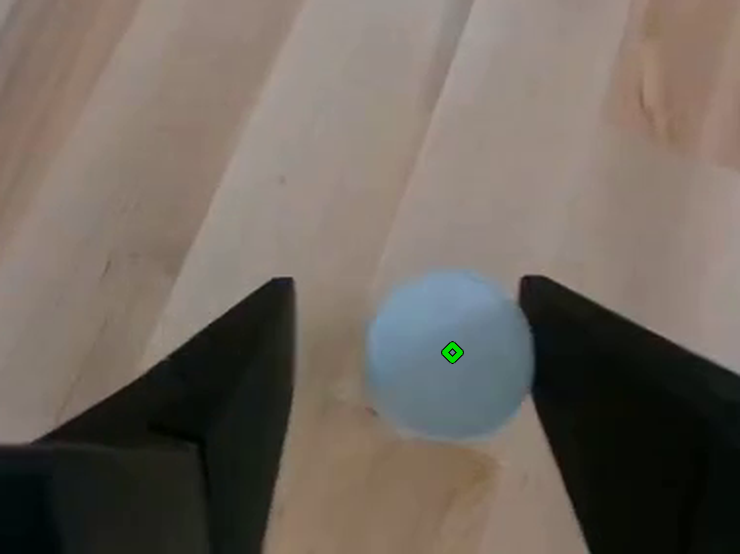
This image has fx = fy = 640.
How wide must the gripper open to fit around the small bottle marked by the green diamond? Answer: 25 millimeters.
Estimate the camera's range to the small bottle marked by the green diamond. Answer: 94 millimeters.
